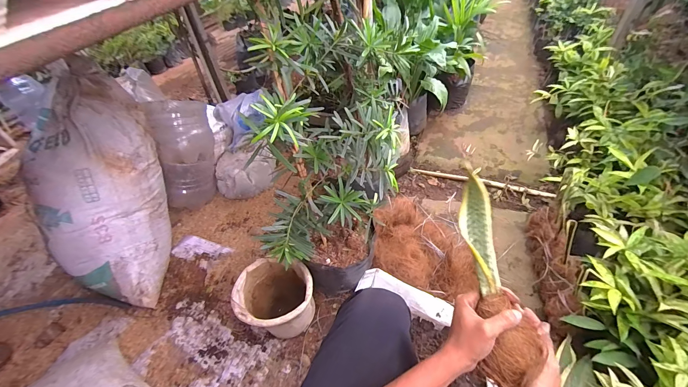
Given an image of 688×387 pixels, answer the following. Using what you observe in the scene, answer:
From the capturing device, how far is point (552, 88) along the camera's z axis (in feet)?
4.237

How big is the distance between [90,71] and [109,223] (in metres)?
0.437

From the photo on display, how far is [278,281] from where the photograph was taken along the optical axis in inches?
36.68

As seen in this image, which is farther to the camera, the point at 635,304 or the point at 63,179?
the point at 63,179

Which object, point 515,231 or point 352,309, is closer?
point 352,309

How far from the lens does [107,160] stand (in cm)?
86.9

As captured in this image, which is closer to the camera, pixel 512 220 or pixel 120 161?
pixel 120 161

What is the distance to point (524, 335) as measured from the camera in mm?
402

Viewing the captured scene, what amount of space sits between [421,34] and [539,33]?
3.456 ft

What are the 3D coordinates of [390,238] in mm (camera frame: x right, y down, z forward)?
(148, 142, 939)

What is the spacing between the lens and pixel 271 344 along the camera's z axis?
34.22 inches

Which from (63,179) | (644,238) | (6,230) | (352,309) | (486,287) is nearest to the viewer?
(486,287)

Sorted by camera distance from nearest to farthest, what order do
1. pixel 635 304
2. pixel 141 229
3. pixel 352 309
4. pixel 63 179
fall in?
pixel 352 309 → pixel 635 304 → pixel 63 179 → pixel 141 229

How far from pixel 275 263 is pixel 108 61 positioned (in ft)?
6.812

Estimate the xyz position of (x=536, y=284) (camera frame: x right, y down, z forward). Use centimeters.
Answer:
(55.3, 26.1, 84.6)

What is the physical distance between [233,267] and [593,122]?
136.5 centimetres

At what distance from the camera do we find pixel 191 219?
1.278 m

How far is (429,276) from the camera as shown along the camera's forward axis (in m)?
0.890

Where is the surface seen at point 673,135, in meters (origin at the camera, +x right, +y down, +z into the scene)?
(0.955, -0.170, 0.856)

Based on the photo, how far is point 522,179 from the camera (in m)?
1.232

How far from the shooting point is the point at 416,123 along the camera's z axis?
1.485 meters

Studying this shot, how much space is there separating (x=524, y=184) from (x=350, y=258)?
33.58 inches

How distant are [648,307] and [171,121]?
1.447m
